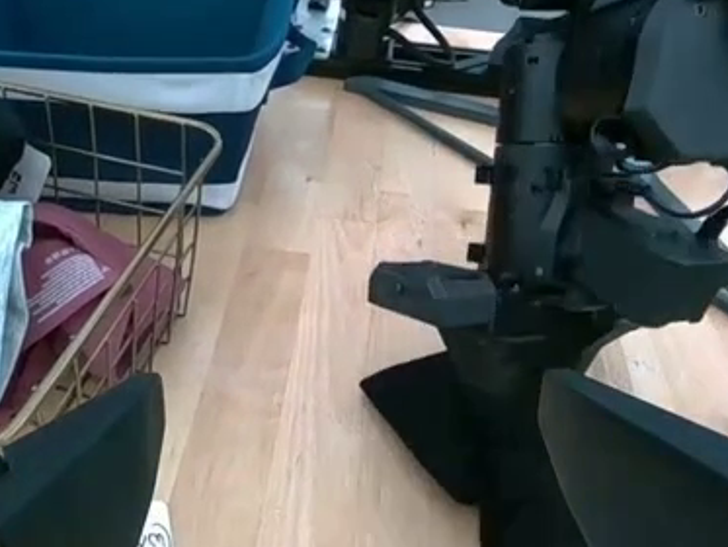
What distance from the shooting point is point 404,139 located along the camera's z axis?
0.597 meters

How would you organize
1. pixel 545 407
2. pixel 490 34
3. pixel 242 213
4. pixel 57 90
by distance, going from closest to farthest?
pixel 545 407 < pixel 57 90 < pixel 242 213 < pixel 490 34

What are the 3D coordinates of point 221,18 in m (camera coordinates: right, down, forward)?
(-0.138, -0.246, 0.600)

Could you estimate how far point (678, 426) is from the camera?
86 mm

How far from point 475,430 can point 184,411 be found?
0.158m

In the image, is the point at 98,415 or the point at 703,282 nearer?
the point at 98,415

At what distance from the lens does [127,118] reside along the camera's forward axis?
1.267 ft

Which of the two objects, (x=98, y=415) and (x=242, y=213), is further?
(x=242, y=213)

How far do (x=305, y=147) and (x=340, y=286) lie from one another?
0.591ft

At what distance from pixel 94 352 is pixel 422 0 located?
0.508m

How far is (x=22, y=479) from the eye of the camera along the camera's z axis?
0.207 ft

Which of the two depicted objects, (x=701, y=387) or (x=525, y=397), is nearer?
(x=525, y=397)

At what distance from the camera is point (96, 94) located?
37.5 centimetres

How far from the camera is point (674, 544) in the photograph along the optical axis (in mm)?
79

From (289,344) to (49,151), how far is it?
0.671 ft

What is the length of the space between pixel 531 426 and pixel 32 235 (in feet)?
0.867

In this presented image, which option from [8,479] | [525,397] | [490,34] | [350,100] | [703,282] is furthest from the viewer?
[490,34]

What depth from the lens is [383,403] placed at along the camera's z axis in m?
0.363

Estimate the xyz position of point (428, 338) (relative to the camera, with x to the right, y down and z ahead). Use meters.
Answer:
(0.040, 0.042, 0.414)

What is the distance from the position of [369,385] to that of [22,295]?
0.647 feet

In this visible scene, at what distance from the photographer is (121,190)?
444 millimetres

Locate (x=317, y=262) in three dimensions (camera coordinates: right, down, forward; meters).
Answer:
(-0.035, -0.008, 0.455)

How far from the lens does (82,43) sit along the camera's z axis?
0.602m
